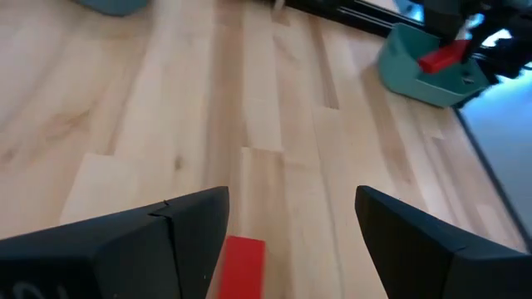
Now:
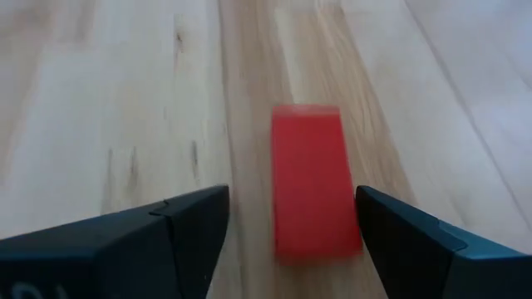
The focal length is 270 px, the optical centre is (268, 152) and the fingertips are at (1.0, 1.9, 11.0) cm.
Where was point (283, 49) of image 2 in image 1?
[240, 184]
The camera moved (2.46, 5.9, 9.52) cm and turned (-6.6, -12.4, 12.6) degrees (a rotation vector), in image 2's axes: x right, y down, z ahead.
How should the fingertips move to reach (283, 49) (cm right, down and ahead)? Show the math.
In image 1: (240, 184)
Lens distortion: small
Corrected for the turn = (240, 184) rotated by (6.6, 12.4, -12.6) degrees = (302, 152)
Parallax in y = 152 − 49 = 103 px
Pixels from centre = 152 − 152 = 0 px
Depth = (focal length × move down − pixels from centre × move ahead) / parallax = (270 × 5.9 − 0 × 9.52) / 103 = (1593 − 0) / 103 = 1593 / 103 = 15.5 cm
Right of the camera = (x − centre x) × depth / focal length = (283 − 268) × 15.5 / 270 = 0.9 cm
Down from the camera = (y − centre y) × depth / focal length = (49 − 152) × 15.5 / 270 = -5.9 cm
Offset = (right, down, depth) − fingertips = (0.9, -5.9, 15.5) − (1.0, 1.9, 11.0) = (-0.1, -7.8, 4.5) cm
Would the fingertips close on that exact spot? no
